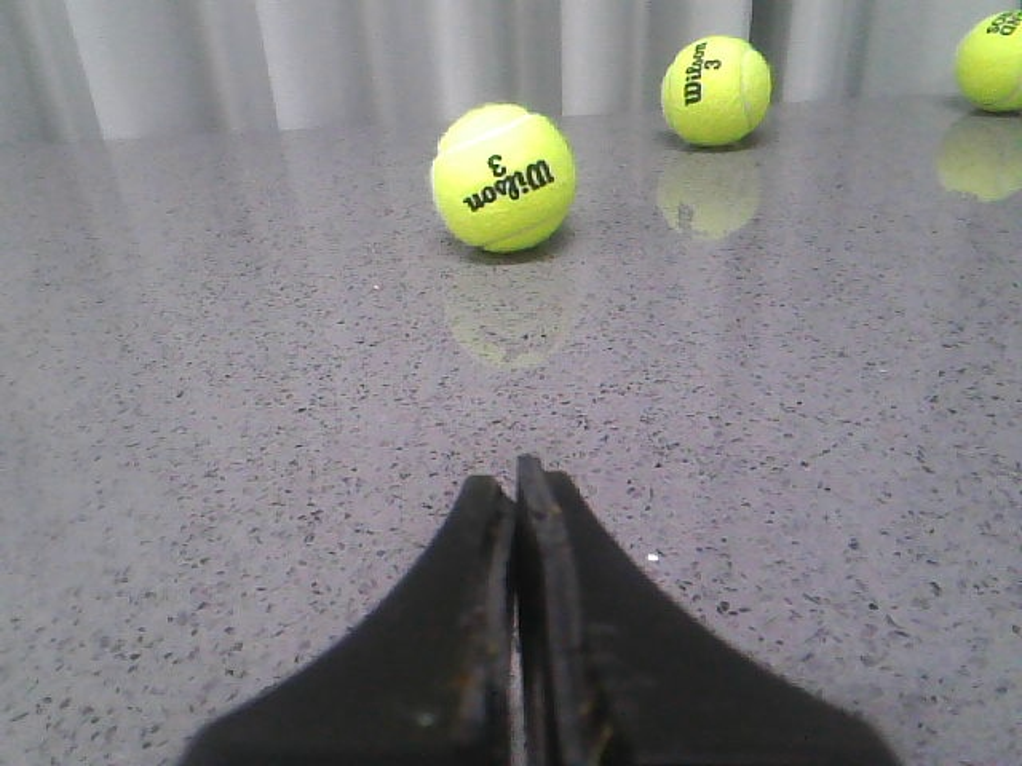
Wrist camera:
Prompt: the tennis ball at pixel x=502, y=176 how wide
Response: I'd say 6.6 cm.

Prompt: Along the viewing direction, how far away is the tennis ball at pixel x=502, y=176?
Response: Somewhere near 34.2 cm.

